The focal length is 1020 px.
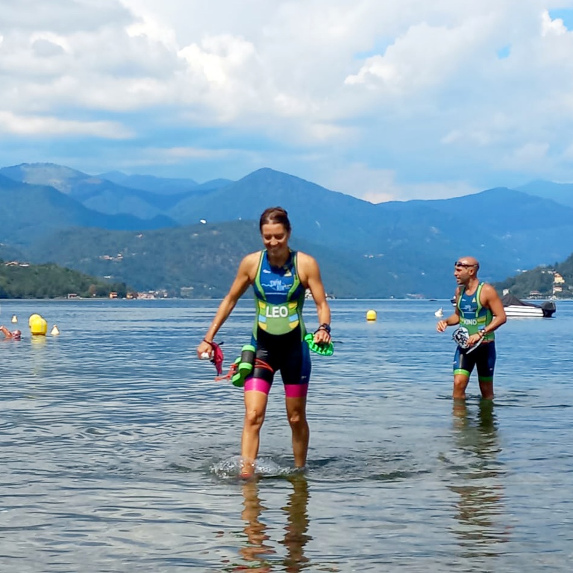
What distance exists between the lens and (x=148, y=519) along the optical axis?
27.7 feet

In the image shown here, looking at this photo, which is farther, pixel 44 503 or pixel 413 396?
pixel 413 396

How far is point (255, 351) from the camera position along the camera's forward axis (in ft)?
32.8

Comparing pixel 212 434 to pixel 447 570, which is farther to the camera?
pixel 212 434

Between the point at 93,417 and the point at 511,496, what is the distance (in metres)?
8.15

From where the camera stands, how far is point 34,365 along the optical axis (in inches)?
1134

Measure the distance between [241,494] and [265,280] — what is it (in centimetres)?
204

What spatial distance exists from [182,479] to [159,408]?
278 inches

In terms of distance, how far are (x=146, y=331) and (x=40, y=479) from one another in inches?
1961

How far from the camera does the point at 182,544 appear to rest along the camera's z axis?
762 centimetres

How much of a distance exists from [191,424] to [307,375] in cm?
546

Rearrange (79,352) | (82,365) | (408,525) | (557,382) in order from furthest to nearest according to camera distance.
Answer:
1. (79,352)
2. (82,365)
3. (557,382)
4. (408,525)

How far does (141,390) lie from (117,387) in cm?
82

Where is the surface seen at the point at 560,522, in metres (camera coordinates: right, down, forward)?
(2.24, 1.93, 8.38)

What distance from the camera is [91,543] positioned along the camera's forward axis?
303 inches

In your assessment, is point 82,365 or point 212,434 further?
point 82,365

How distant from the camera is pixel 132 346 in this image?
41.5 meters

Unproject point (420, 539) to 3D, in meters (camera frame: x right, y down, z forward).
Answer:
(1.02, 1.93, 7.80)

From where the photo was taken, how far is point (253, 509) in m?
8.84

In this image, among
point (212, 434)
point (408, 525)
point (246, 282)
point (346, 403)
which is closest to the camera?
point (408, 525)

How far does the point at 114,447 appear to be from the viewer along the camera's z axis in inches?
494

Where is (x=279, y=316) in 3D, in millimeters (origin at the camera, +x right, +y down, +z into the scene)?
(-70, 286, 9914)

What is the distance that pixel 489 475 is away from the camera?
10609mm
